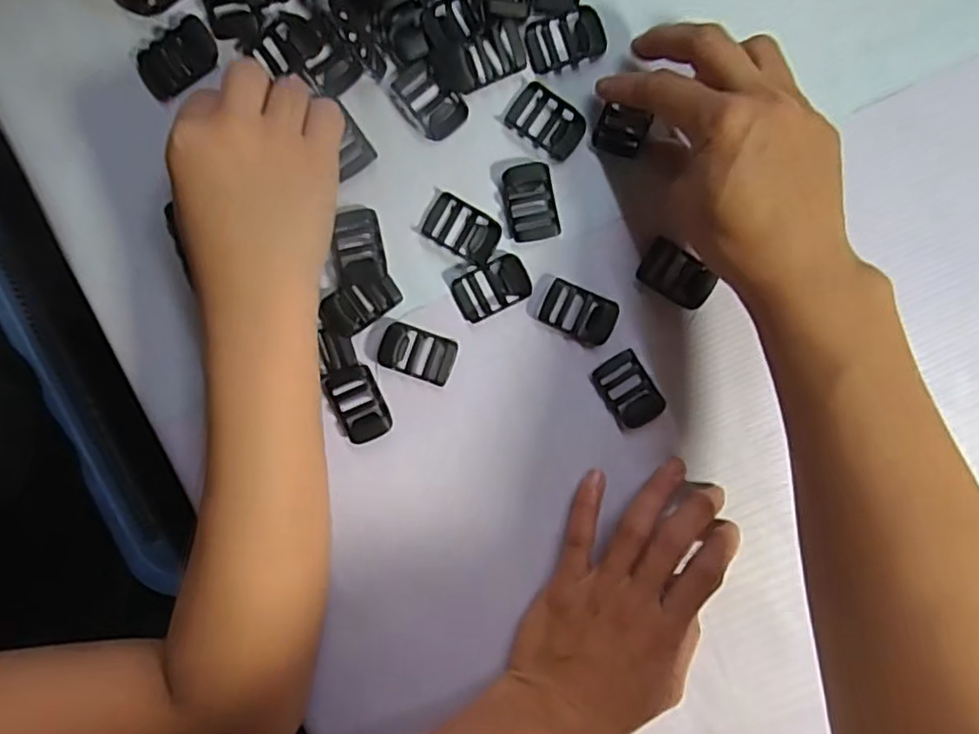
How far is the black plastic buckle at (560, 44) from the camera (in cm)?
33.5
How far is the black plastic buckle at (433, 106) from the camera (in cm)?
33.5
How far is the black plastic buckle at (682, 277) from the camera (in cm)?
33.8
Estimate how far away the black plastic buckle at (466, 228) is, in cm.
34.0
